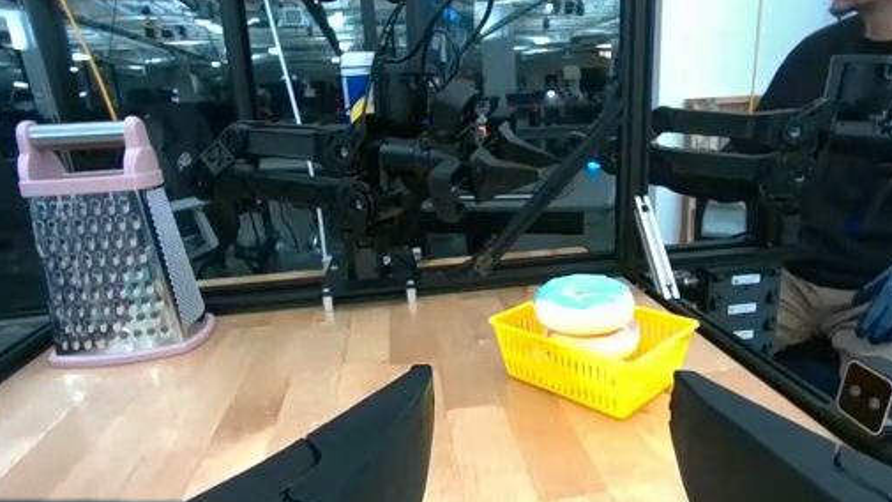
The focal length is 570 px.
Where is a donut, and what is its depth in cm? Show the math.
Location: (583, 303)
Endpoints: (534, 304), (634, 304)
Apparent size = 634 - 534 = 100 px
Real size ~ 8.2 cm
Depth = focal length * real size / apparent size = 570 * 8.2 / 100 = 46.7 cm
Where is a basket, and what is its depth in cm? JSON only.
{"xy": [610, 384], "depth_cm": 44.5}
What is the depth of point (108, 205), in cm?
56.5
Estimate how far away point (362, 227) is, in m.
0.712
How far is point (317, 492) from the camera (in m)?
0.061
